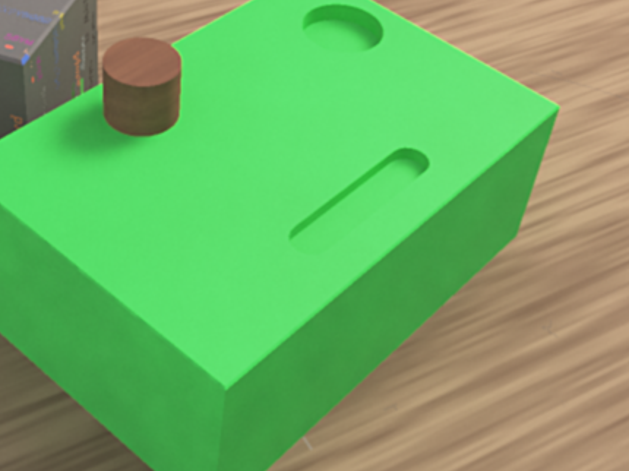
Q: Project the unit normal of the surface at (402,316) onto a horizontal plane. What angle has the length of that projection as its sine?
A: Approx. 90°
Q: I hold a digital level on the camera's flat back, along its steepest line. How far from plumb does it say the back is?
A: Approx. 46°
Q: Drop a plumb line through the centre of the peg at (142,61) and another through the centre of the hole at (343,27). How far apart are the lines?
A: Approx. 6.8 cm
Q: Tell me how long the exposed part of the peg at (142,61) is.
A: Approx. 1.6 cm
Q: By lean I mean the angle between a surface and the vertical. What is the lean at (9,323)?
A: Approx. 0°
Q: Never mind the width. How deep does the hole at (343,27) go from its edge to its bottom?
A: Approx. 0.6 cm
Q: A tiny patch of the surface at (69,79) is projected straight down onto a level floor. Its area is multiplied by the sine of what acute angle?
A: Approx. 0°
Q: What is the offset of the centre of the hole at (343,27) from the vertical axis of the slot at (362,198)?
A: Approx. 6.9 cm
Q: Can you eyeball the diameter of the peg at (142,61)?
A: Approx. 1.9 cm
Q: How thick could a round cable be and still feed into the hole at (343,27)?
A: Approx. 2.4 cm
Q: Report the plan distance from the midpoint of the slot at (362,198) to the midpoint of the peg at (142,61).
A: Approx. 6.1 cm
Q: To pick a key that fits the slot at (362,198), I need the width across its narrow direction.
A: Approx. 1.0 cm
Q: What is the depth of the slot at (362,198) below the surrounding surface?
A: Approx. 0.4 cm
